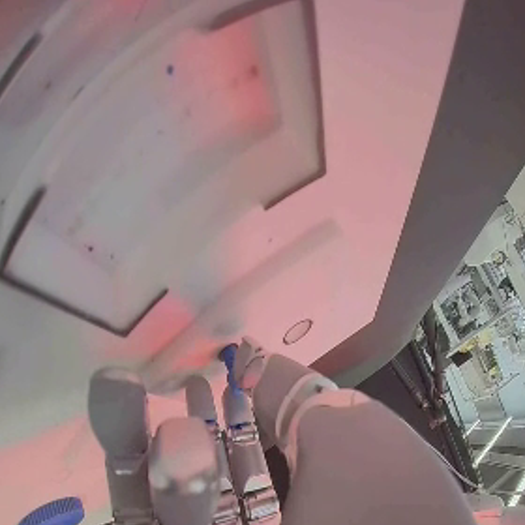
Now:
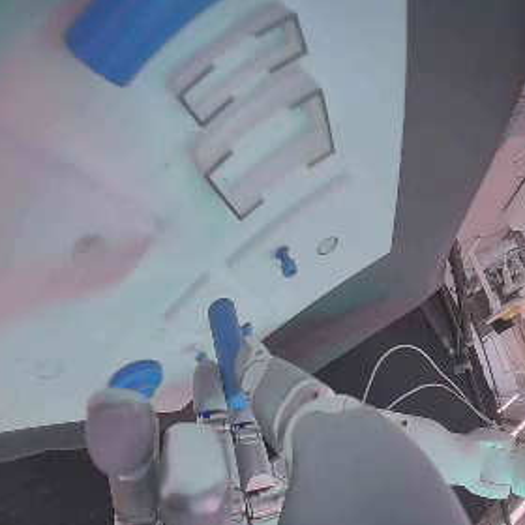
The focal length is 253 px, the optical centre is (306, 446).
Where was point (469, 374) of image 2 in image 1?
[445, 427]
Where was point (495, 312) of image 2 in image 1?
[454, 345]
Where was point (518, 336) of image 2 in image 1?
[477, 366]
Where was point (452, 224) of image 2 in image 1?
[440, 280]
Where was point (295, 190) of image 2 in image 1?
[246, 256]
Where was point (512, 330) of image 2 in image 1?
[471, 362]
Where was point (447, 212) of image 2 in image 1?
[439, 269]
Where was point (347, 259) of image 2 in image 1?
[322, 339]
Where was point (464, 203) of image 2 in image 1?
[457, 256]
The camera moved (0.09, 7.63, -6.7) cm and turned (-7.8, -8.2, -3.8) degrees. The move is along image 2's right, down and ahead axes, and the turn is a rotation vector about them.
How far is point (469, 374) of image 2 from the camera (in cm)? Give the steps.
Match in image 1: (445, 427)
Lens distortion: too large to triangulate
Estimated depth: about 66.0 cm
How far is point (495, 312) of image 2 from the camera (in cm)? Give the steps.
Match in image 1: (454, 345)
Lens distortion: too large to triangulate
Estimated depth: about 211.8 cm
